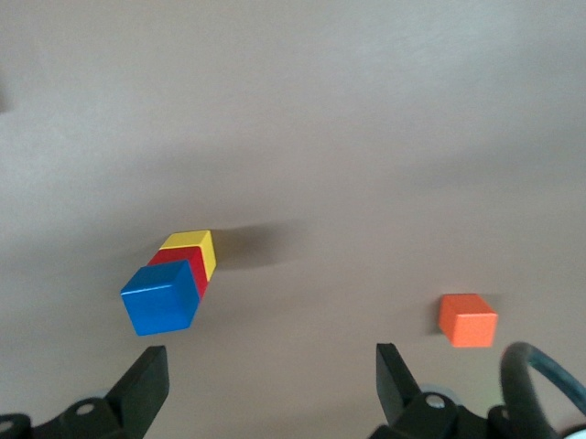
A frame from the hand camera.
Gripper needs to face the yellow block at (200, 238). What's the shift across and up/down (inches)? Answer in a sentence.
The in-plane displacement between the gripper axis and the yellow block at (200, 238) amounts to 3.9 inches to the left and 0.4 inches up.
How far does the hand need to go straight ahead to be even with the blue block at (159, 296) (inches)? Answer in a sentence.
The gripper's remaining advance to be level with the blue block at (159, 296) is 5.5 inches.
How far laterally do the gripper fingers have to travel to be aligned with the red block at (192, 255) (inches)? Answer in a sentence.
In the left-right direction, the red block at (192, 255) is displaced from the claw by 3.7 inches to the left.
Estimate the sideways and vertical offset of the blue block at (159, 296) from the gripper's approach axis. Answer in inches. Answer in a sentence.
The in-plane displacement from the gripper axis to the blue block at (159, 296) amounts to 4.1 inches to the left and 0.9 inches down.
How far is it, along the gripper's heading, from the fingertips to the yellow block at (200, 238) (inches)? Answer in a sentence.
The forward distance from the fingertips along the gripper's pointing direction to the yellow block at (200, 238) is 10.0 inches.
